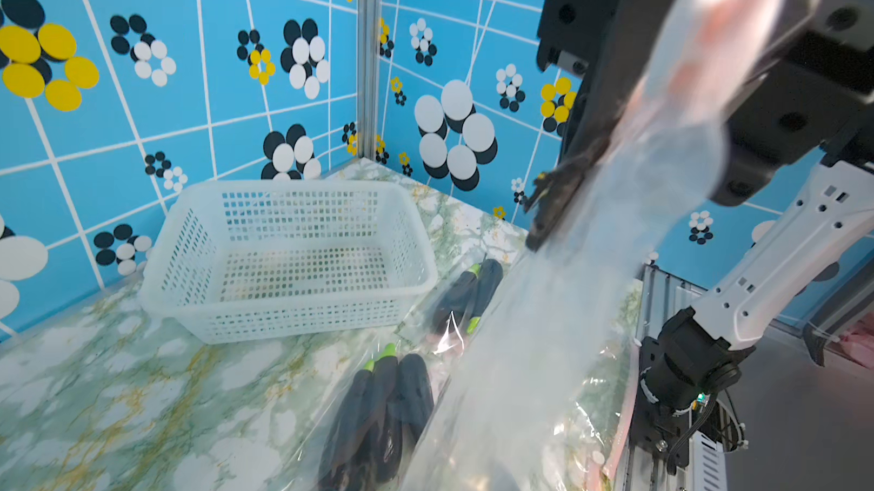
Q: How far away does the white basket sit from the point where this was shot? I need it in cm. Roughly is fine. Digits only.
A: 63
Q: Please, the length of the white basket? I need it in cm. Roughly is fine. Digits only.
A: 36
